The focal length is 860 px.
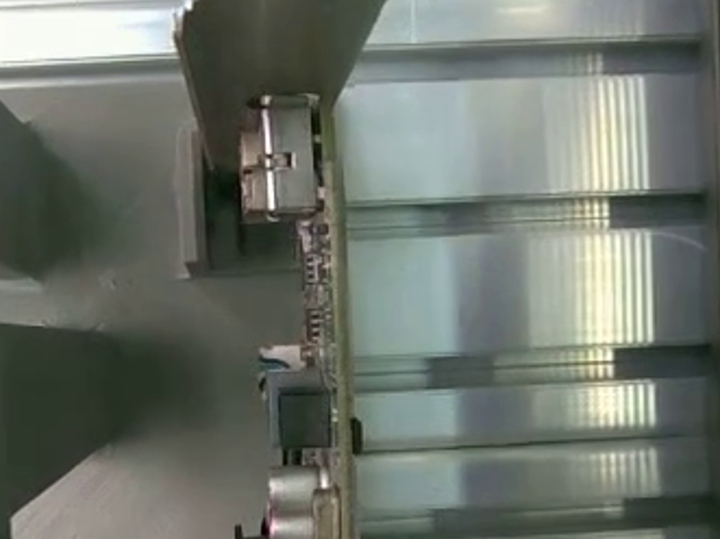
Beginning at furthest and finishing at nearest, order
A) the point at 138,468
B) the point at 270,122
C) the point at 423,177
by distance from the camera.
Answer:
the point at 423,177
the point at 138,468
the point at 270,122

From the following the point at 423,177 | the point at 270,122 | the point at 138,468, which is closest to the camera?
the point at 270,122

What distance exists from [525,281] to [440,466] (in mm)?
52

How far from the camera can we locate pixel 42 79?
0.710ft

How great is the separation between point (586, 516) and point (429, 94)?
11.6 cm

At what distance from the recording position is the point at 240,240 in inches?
8.05

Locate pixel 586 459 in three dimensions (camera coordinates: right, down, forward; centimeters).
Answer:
(5.8, 5.0, 22.7)

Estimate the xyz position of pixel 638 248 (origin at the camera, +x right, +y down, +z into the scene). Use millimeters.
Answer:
(71, -5, 233)

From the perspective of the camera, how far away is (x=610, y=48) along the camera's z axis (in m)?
0.24

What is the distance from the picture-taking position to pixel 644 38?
237 mm

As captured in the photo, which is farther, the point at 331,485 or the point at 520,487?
the point at 520,487

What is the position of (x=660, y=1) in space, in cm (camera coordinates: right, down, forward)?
(7.5, -6.8, 23.8)

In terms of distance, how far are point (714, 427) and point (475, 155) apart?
0.301 ft

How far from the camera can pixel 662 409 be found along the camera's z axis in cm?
23.0

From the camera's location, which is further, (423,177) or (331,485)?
(423,177)

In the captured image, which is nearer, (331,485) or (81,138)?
(331,485)

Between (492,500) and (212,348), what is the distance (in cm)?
8.3

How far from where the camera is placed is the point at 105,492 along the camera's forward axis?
203mm

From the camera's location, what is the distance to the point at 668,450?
230mm

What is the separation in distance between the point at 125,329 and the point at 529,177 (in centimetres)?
11.0

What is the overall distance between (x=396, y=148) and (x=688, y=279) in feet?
0.27

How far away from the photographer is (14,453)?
0.311ft

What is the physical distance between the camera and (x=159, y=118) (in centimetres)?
21.4
